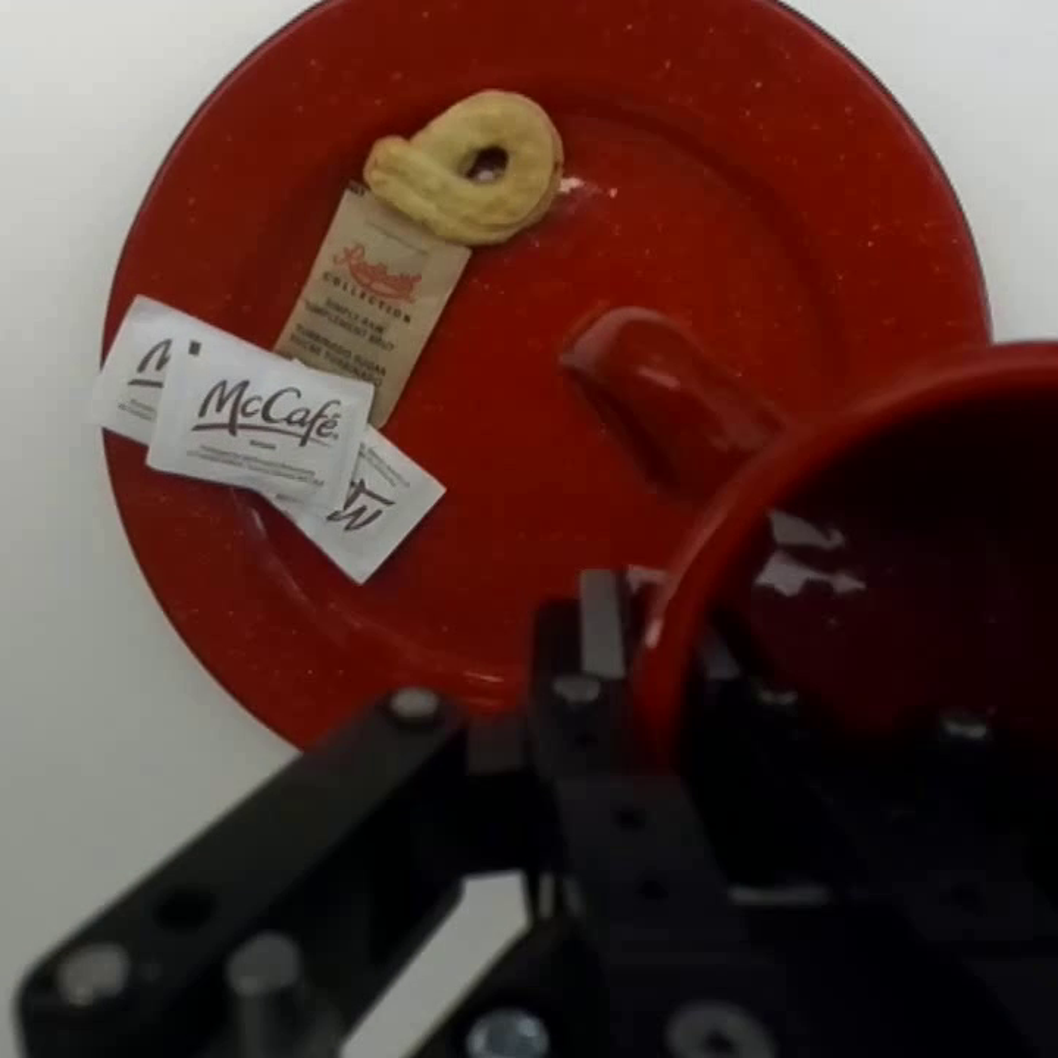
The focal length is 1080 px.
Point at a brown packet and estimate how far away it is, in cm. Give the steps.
Location: (378, 300)
Edge pixels: (332, 372), (409, 221)
Size in the image = √((409 − 332)² + (372 − 221)²) = 169 px
True size ≈ 5.3 cm
Depth = focal length × true size / size in the image = 1080 × 5.3 / 169 = 33.9 cm
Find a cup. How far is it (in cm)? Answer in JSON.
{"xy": [1023, 588], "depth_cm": 17.7}
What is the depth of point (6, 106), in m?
0.334
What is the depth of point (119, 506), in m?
0.347
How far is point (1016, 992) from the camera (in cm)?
7.7
